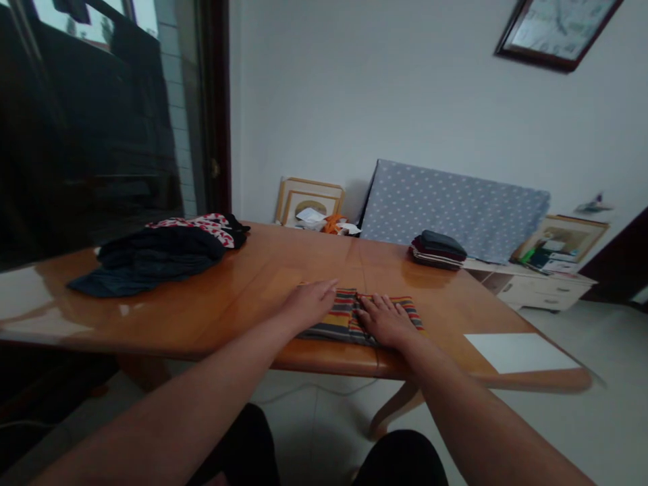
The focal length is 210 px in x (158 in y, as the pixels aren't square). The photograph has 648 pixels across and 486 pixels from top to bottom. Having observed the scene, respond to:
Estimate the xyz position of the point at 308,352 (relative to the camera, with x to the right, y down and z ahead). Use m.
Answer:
(-0.026, 0.252, 0.369)

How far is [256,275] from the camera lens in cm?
60.0

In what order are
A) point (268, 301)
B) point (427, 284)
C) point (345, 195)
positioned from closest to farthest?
point (268, 301), point (427, 284), point (345, 195)

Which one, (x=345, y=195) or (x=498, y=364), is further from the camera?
(x=345, y=195)

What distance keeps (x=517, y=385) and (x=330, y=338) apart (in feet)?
1.126

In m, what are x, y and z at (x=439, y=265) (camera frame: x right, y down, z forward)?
(0.469, 0.118, 0.817)

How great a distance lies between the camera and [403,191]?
4.738 ft

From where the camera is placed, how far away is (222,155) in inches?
55.64

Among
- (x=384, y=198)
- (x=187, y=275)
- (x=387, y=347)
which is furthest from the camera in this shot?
(x=384, y=198)

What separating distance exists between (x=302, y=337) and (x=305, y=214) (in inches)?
55.63

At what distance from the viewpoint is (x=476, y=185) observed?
135.8cm

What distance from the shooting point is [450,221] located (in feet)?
5.055

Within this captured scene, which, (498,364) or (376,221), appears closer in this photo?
(498,364)

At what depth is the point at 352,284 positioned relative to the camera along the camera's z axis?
60.2 cm

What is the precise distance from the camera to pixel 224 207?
1.571m

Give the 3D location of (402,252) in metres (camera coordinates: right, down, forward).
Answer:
(0.349, 0.057, 0.912)

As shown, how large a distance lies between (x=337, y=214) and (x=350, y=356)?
140.0 cm

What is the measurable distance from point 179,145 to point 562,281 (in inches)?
124.01

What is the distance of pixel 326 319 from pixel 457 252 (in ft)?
2.009

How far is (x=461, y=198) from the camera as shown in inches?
56.72

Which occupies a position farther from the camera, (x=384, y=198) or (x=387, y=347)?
(x=384, y=198)

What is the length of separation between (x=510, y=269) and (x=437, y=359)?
191.1cm

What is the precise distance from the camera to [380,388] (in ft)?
2.941
